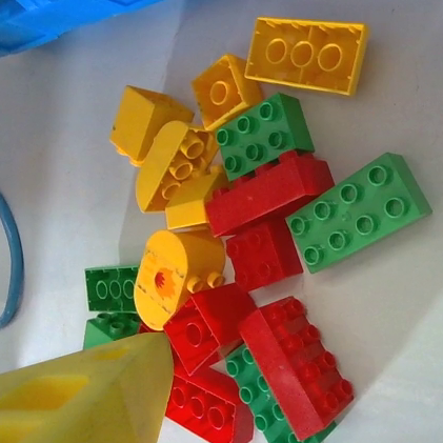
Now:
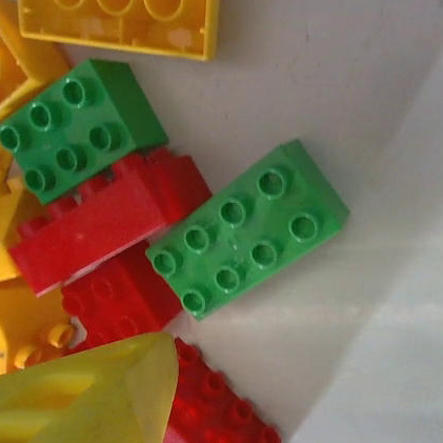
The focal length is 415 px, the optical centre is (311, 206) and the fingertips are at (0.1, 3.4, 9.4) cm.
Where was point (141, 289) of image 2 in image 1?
[276, 246]
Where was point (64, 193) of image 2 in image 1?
[245, 174]
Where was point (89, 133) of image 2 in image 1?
[269, 136]
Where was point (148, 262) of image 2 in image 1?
[286, 225]
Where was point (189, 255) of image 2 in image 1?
[315, 221]
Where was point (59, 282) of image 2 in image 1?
[231, 227]
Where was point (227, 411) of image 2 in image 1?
[319, 358]
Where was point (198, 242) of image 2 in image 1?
[322, 213]
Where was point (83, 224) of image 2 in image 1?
[253, 190]
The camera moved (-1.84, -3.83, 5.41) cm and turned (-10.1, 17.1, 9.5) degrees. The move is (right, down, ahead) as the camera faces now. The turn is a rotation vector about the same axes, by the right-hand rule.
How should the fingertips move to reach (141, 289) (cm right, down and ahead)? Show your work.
Match in image 1: (276, 246)
Lens distortion: small
Corrected for the turn = (276, 246) rotated by (10.1, -17.1, -9.5) degrees = (146, 189)
Disparity in y = 189 − 289 = -100 px
Pixels from centre = 189 − 206 = -17 px
Depth = (focal length × move down − pixels from centre × move ahead) ÷ disparity = (415 × (-3.83) − (-17) × 5.41) ÷ (-100) = (-1589.45 − (-91.97)) ÷ (-100) = -1497.48 ÷ (-100) = 15.0 cm
Right of the camera = (x − centre x) × depth ÷ focal length = (141 − 311) × 15.0 ÷ 415 = -6.1 cm
Down from the camera = (y − centre y) × depth ÷ focal length = (289 − 206) × 15.0 ÷ 415 = 3.0 cm
From the fingertips = (right, down, depth) − fingertips = (-6.1, 3.0, 15.0) − (0.1, 3.4, 9.4) = (-6.2, -0.4, 5.6) cm
Is that point where the fingertips would close? no
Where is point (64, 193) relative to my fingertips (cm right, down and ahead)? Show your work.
Match in image 1: (245, 174)
Lens distortion: small
Corrected for the turn = (245, 174) rotated by (10.1, -17.1, -9.5) degrees = (92, 115)
Disparity in y = 115 − 193 = -78 px
Pixels from centre = 115 − 206 = -91 px
Depth = (focal length × move down − pixels from centre × move ahead) ÷ disparity = (415 × (-3.83) − (-91) × 5.41) ÷ (-78) = (-1589.45 − (-492.31)) ÷ (-78) = -1097.14 ÷ (-78) = 14.1 cm
Right of the camera = (x − centre x) × depth ÷ focal length = (64 − 311) × 14.1 ÷ 415 = -8.4 cm
Down from the camera = (y − centre y) × depth ÷ focal length = (193 − 206) × 14.1 ÷ 415 = -0.4 cm
From the fingertips = (right, down, depth) − fingertips = (-8.4, -0.4, 14.1) − (0.1, 3.4, 9.4) = (-8.5, -3.8, 4.7) cm
Is that point where the fingertips would close? no
